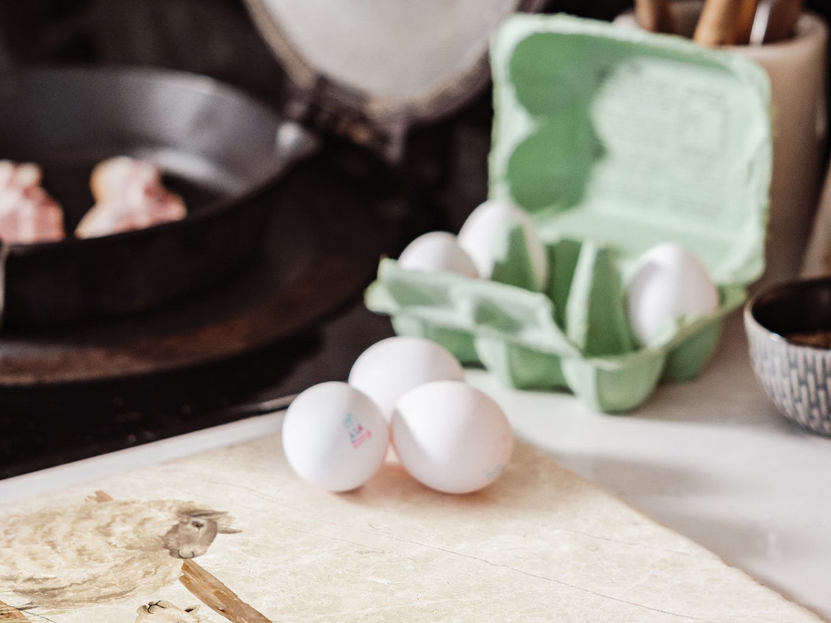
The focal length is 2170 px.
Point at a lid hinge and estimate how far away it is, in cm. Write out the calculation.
Pixel: (346, 117)
Edges: (289, 89), (404, 145)
Size in the image = sqrt((404 - 289)^2 + (145 - 89)^2) = 128 px
Physical size: about 7.2 cm
Depth = focal length * physical size / size in the image = 2170 * 7.2 / 128 = 122.1 cm
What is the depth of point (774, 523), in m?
0.878
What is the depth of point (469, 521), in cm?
86.5
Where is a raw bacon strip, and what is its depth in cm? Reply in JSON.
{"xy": [10, 206], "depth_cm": 113.0}
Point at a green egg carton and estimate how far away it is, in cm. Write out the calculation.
Pixel: (603, 206)
Edges: (505, 381), (693, 44)
Size in the image = sqrt((693 - 505)^2 + (381 - 44)^2) = 386 px
Physical size: about 17.9 cm
Depth = focal length * physical size / size in the image = 2170 * 17.9 / 386 = 100.6 cm
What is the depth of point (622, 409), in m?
0.960
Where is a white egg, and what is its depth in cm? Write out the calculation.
Pixel: (451, 436)
Edges: (395, 407), (505, 465)
Size in the image = sqrt((505 - 395)^2 + (465 - 407)^2) = 124 px
Physical size: about 5.0 cm
Depth = focal length * physical size / size in the image = 2170 * 5.0 / 124 = 87.5 cm
